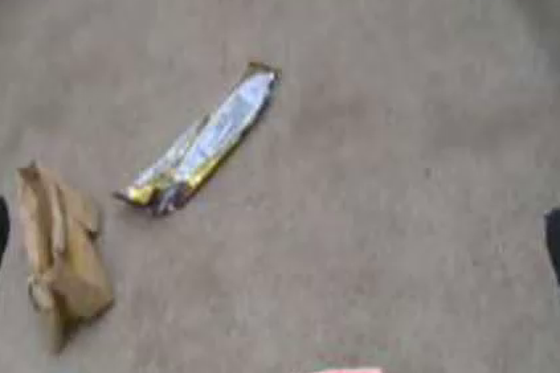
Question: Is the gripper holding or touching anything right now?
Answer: Nothing that can be seen.

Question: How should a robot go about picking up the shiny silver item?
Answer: Pinch it gently across its narrow middle, since it looks thin and light and could slip or crumple.

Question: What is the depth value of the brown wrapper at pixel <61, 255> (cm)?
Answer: 60.3

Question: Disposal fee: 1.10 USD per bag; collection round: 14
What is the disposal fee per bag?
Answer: The disposal fee is 1.10 USD per bag.

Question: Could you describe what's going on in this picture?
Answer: A shiny silver wrapper with yellow and dark edges and a crumpled piece of brown, paper-like material lie on a plain grayish-beige surface. Dark shapes poke in at the left and right edges, and a bit of something pink shows at the bottom. The image is rather blurry.

